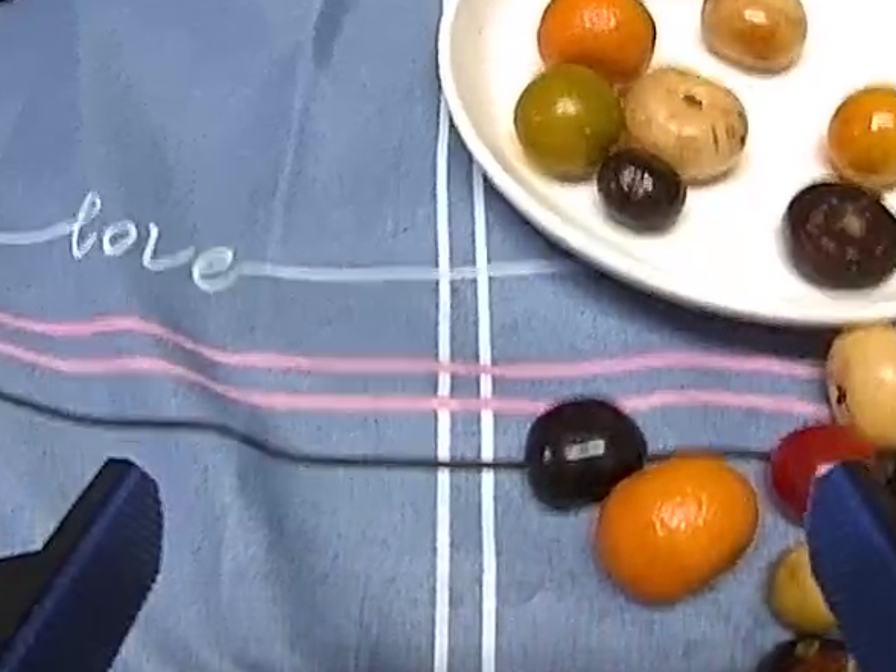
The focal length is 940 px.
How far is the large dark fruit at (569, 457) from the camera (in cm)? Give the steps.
True span ≈ 3.4 cm
Edge pixels: (533, 487), (625, 413)
Span in pixels = √((625 − 533)² + (487 − 413)²) = 118 px
Depth = focal length × true span ÷ span in pixels = 940 × 3.4 ÷ 118 = 27.1 cm
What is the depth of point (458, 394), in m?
0.295
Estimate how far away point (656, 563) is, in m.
0.228
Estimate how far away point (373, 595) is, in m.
0.253
